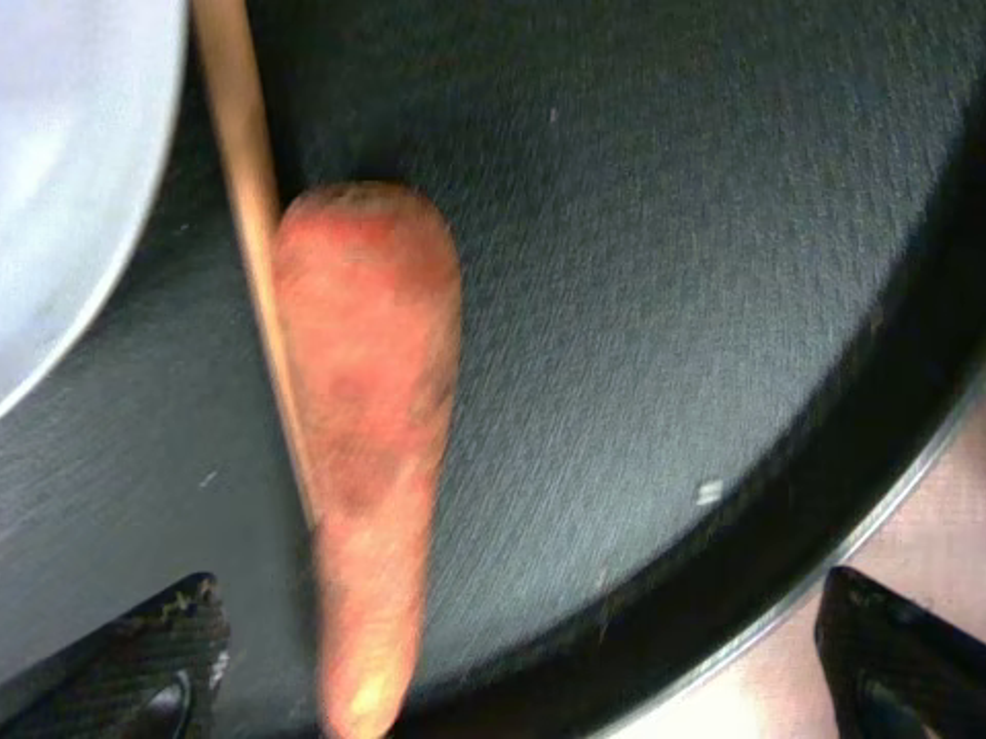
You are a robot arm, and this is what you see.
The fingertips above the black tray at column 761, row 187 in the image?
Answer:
no
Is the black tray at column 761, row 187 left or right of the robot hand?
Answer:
right
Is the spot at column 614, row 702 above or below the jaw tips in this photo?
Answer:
below
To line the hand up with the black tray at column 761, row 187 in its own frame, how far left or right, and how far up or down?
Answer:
52 mm to the right / 44 mm up
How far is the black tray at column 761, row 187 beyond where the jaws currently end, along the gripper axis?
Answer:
79 mm
